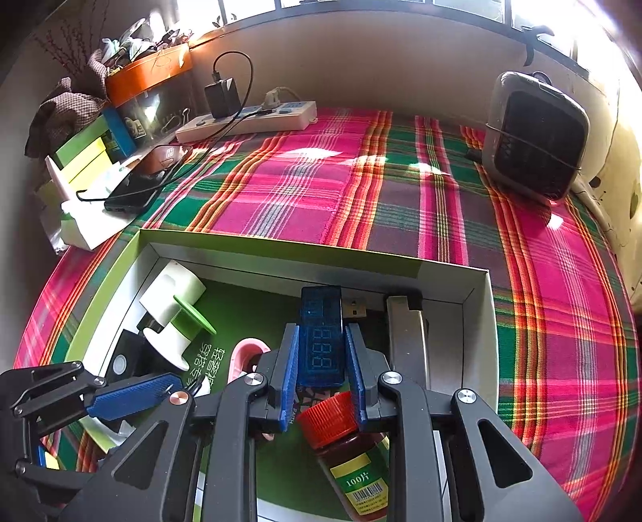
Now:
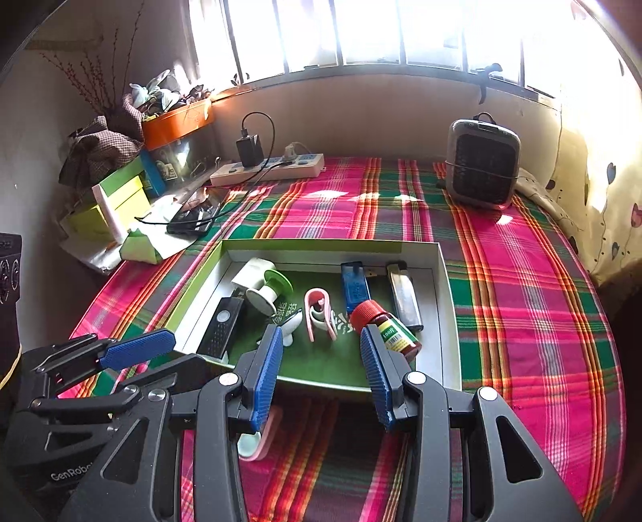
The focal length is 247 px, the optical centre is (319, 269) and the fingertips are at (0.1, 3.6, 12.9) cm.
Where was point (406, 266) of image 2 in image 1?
[421, 301]
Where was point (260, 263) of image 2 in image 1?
[178, 273]
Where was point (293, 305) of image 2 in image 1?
[220, 352]
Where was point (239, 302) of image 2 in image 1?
[139, 343]
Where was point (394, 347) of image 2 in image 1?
[362, 505]
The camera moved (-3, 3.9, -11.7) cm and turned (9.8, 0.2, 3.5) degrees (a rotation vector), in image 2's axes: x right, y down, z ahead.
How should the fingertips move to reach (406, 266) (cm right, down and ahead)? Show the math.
In image 1: (421, 301)
Lens distortion: small
Without the rotation = (421, 301) rotated by (-9.8, -0.2, -3.5) degrees = (427, 339)
Disparity in y = 339 − 266 = 73 px
Pixels from centre = 339 − 269 = 70 px
Depth = (focal length × move down − pixels from centre × move ahead) ÷ disparity = (247 × 3.9 − 70 × (-11.7)) ÷ 73 = (963.3 − (-819)) ÷ 73 = 1782.3 ÷ 73 = 24.4 cm
Right of the camera ≈ 9.0 cm
Down from the camera ≈ -0.3 cm
From the fingertips = (right, down, depth) − fingertips = (9.0, -0.3, 24.4) − (0.1, 3.6, 12.9) = (8.9, -3.9, 11.5) cm
Is that point where the fingertips would close? no
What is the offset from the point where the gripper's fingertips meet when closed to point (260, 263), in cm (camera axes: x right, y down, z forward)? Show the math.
In image 1: (178, 273)
Lens distortion: too large to triangulate
Depth ≈ 25.7 cm
Right of the camera ≈ -6.3 cm
Down from the camera ≈ -0.7 cm
From the fingertips = (right, down, depth) − fingertips = (-6.3, -0.7, 25.7) − (0.1, 3.6, 12.9) = (-6.4, -4.3, 12.8) cm
Is that point where the fingertips would close? no
